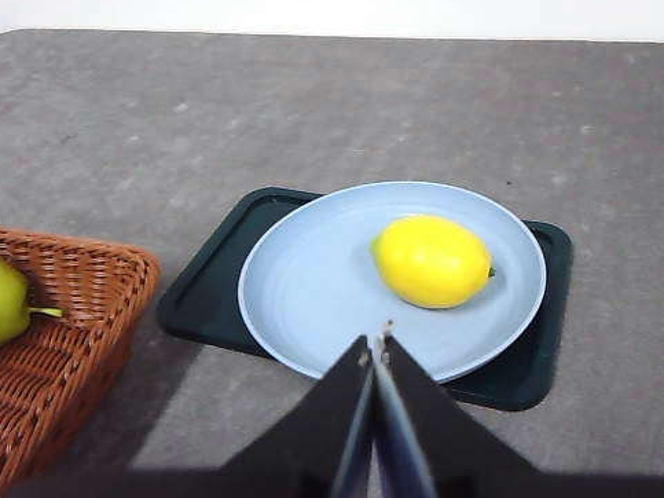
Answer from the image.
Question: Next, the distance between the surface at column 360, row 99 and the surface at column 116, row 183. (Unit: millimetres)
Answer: approximately 260 millimetres

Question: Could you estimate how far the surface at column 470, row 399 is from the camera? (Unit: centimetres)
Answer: approximately 36 centimetres

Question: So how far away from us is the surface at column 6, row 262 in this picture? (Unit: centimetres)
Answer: approximately 44 centimetres

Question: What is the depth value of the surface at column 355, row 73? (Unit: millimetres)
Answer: approximately 710 millimetres

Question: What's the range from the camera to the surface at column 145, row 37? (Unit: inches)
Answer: approximately 35 inches

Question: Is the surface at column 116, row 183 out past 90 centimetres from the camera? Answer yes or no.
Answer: no

